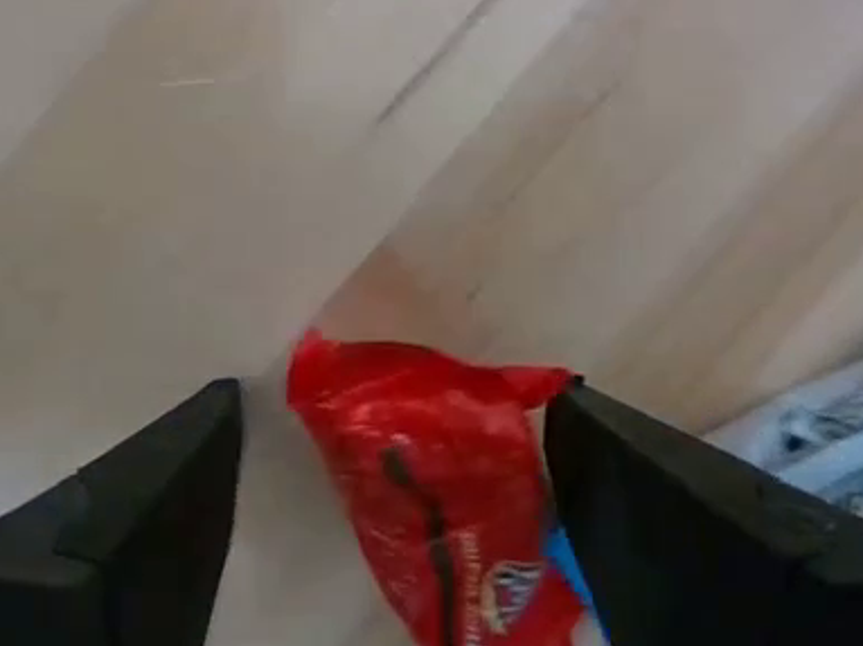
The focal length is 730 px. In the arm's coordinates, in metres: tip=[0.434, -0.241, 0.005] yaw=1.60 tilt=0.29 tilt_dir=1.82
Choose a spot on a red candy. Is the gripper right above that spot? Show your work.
Red candy: at (436, 491)
Spot straight below the gripper: (396, 411)
Offset right in the picture ≈ -0.002 m
Offset up in the picture ≈ -0.002 m
Picture right, in the arm's axes = (cos(yaw), sin(yaw)) = (cos(1.60), sin(1.60)) = (-0.029, 1.000)
Picture up, in the arm's axes = (-sin(yaw), cos(yaw)) = (-1.000, -0.029)
Move = offset right × picture right + offset up × picture up = -0.002 × (-0.029, 1.000) + (-0.002) × (-1.000, -0.029) = (0.002, -0.002) m
Goal = tip + move = (0.434, -0.241) + (0.002, -0.002) = (0.436, -0.243) m
Length of the move = √(0.002² + (-0.002)²) = 0.003 m
Lined up (within 0.02 m)? 0.003 < 0.02, so yes
